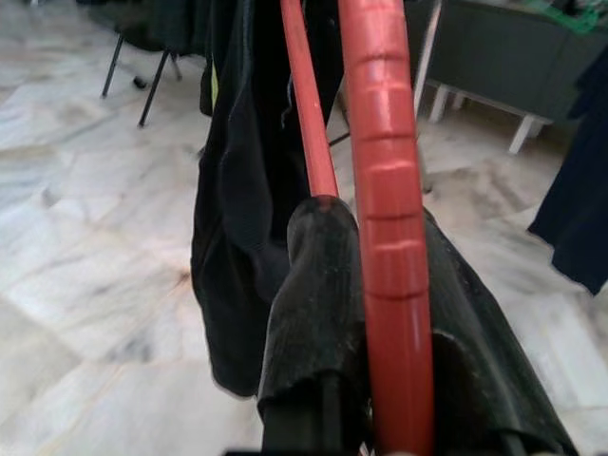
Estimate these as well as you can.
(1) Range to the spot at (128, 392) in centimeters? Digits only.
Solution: 81.0
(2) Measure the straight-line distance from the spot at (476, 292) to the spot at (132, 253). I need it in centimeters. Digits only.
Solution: 117.4
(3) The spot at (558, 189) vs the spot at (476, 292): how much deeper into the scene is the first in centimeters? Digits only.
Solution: 94.4
